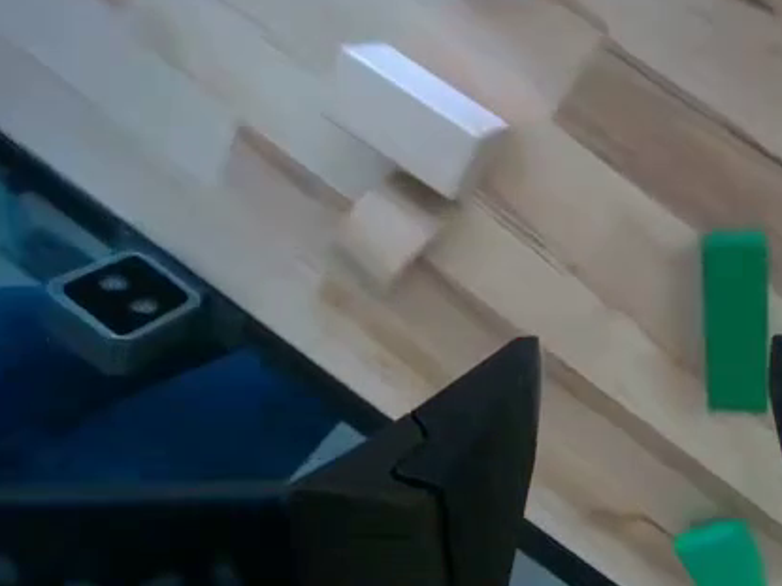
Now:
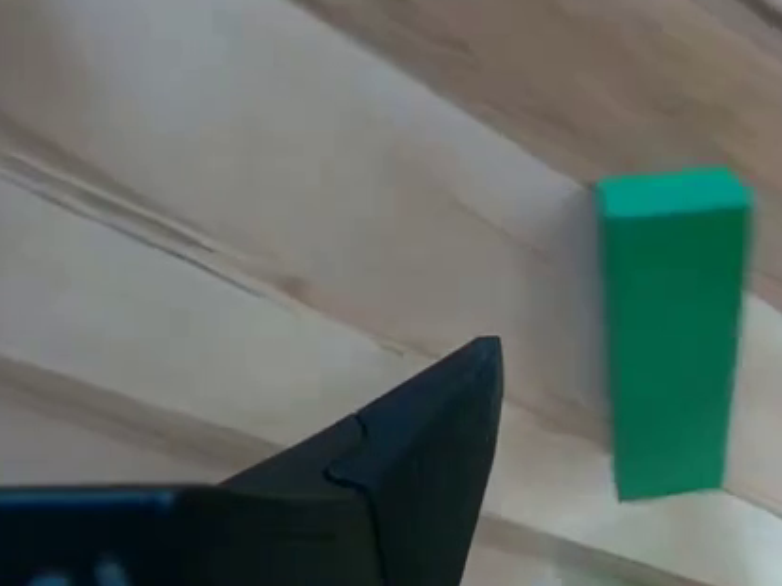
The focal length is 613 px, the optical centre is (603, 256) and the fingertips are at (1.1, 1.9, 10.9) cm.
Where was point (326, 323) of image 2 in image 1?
[583, 288]
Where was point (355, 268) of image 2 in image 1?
[599, 263]
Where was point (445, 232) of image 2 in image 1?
[639, 251]
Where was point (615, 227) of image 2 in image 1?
[707, 248]
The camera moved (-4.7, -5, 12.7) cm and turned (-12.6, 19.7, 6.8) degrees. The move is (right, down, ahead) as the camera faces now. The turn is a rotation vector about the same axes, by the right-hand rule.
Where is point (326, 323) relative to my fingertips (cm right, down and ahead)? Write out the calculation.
Same point in image 1: (583, 288)
Lens distortion: small
With the camera's turn undone = (583, 288) rotated by (12.6, -19.7, -6.8) degrees = (354, 164)
Parallax in y = 164 - 323 = -159 px
Pixels from centre = 164 - 256 = -92 px
Depth = (focal length * move down - pixels from centre * move ahead) / parallax = (613 * (-5) - (-92) * 12.7) / (-159) = (-3065 - (-1168.4)) / (-159) = -1896.6 / (-159) = 11.9 cm
Right of the camera = (x - centre x) * depth / focal length = (326 - 603) * 11.9 / 613 = -5.4 cm
Down from the camera = (y - centre y) * depth / focal length = (323 - 256) * 11.9 / 613 = 1.3 cm
From the fingertips = (right, down, depth) - fingertips = (-5.4, 1.3, 11.9) - (1.1, 1.9, 10.9) = (-6.5, -0.6, 1.0) cm
Between the fingers? no
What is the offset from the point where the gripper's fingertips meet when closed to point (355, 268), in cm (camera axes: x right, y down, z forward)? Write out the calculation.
Same point in image 1: (599, 263)
Lens distortion: small
With the camera's turn undone = (599, 263) rotated by (12.6, -19.7, -6.8) degrees = (368, 135)
Parallax in y = 135 - 268 = -133 px
Pixels from centre = 135 - 256 = -121 px
Depth = (focal length * move down - pixels from centre * move ahead) / parallax = (613 * (-5) - (-121) * 12.7) / (-133) = (-3065 - (-1536.7)) / (-133) = -1528.3 / (-133) = 11.5 cm
Right of the camera = (x - centre x) * depth / focal length = (355 - 603) * 11.5 / 613 = -4.7 cm
Down from the camera = (y - centre y) * depth / focal length = (268 - 256) * 11.5 / 613 = 0.2 cm
From the fingertips = (right, down, depth) - fingertips = (-4.7, 0.2, 11.5) - (1.1, 1.9, 10.9) = (-5.8, -1.7, 0.6) cm
Between the fingers? no
